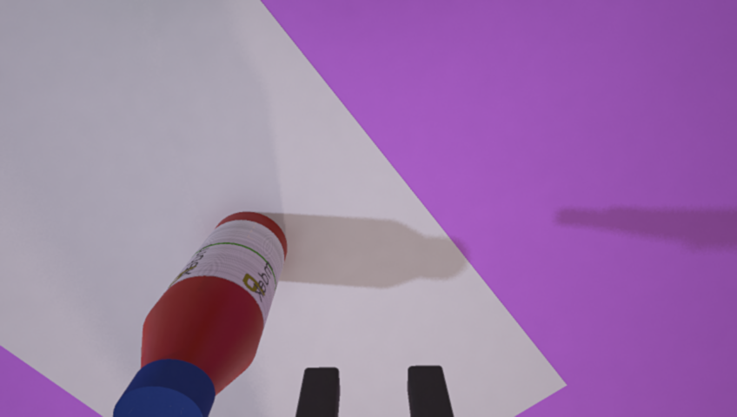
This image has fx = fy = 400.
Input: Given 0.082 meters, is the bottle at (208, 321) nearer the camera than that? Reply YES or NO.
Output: NO.
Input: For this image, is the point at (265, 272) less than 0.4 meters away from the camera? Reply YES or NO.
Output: YES.
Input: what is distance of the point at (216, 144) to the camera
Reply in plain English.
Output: The point at (216, 144) lies at roughly 0.242 meters from the camera.
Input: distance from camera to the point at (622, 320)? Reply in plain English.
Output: Measured from the camera, the point at (622, 320) is 0.303 meters away.
